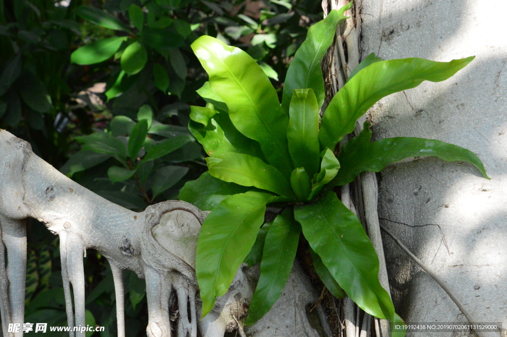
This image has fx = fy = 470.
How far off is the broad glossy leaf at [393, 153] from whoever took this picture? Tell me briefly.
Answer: About 85.9 cm from the camera.
